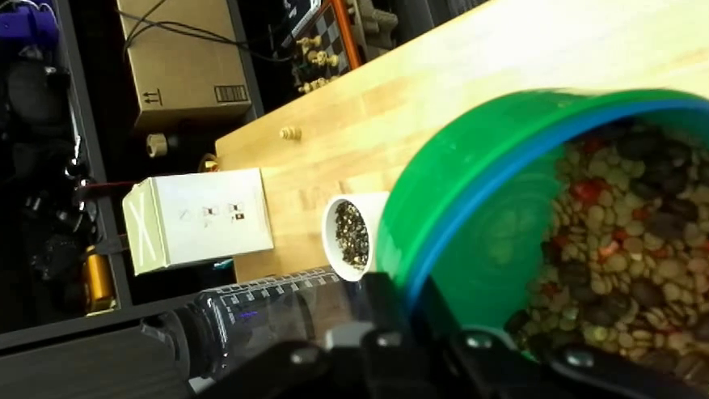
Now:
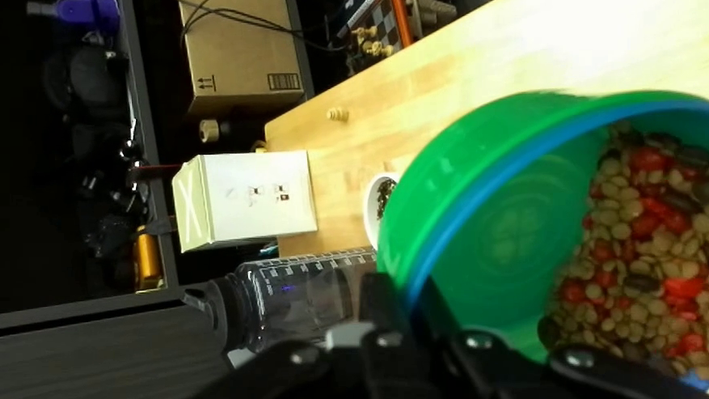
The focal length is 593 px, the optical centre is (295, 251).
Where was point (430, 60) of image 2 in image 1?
[382, 81]
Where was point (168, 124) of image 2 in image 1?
[114, 138]
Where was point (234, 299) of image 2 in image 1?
[195, 328]
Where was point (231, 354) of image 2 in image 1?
[193, 382]
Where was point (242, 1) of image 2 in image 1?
[185, 13]
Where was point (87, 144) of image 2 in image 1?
[29, 163]
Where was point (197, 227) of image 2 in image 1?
[151, 250]
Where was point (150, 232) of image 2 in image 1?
[100, 252]
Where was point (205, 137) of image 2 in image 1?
[153, 152]
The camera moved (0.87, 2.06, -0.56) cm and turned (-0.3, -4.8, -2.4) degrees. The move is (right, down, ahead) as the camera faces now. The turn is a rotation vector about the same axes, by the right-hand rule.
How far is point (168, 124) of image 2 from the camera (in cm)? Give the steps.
Match in image 1: (114, 138)
Lens distortion: small
Corrected for the turn = (114, 138) rotated by (0.3, 4.8, 2.4) degrees = (172, 131)
Parallax in y = 131 - 124 = 7 px, too small to triangulate
Depth ≈ 135.0 cm
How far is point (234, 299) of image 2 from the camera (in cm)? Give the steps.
Match in image 1: (195, 328)
Lens distortion: small
Corrected for the turn = (195, 328) rotated by (0.3, 4.8, 2.4) degrees = (243, 321)
Parallax in y = 321 - 299 = 22 px
Pixels from centre = 321 - 251 = 70 px
Depth = (focal length * move down - pixels from centre * move ahead) / parallax = (593 * 2.06 - 70 * (-0.56)) / 22 = (1221.58 - (-39.2)) / 22 = 1260.78 / 22 = 57.3 cm
